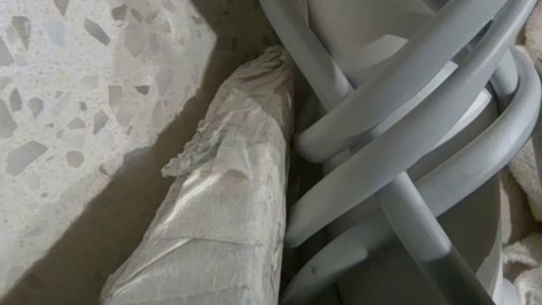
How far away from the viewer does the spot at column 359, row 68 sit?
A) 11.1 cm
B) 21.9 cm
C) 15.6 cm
A
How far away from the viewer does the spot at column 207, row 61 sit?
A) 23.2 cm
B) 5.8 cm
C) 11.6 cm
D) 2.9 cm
C
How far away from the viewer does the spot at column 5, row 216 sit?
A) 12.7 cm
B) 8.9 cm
B
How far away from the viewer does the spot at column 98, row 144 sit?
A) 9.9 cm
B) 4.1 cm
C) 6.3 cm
A
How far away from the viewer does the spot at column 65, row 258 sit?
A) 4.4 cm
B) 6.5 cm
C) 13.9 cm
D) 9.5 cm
D
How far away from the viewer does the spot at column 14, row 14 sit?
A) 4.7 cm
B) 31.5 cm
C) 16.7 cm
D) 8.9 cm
D
